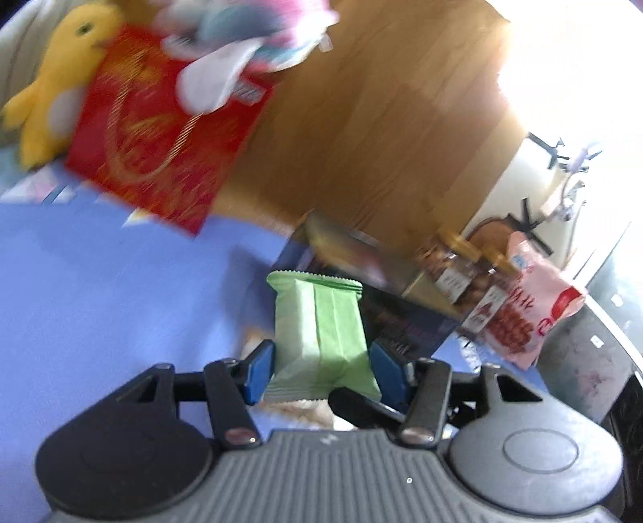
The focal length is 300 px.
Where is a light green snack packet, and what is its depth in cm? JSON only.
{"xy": [320, 340], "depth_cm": 13.6}
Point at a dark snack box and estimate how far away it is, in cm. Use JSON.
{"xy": [402, 307], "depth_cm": 28.8}
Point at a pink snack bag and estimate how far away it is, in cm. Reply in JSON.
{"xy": [541, 298], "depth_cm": 49.2}
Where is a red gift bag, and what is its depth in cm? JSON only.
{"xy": [166, 160], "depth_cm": 26.3}
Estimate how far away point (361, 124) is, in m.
0.40
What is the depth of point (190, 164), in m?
0.27
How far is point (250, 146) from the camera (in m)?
0.39
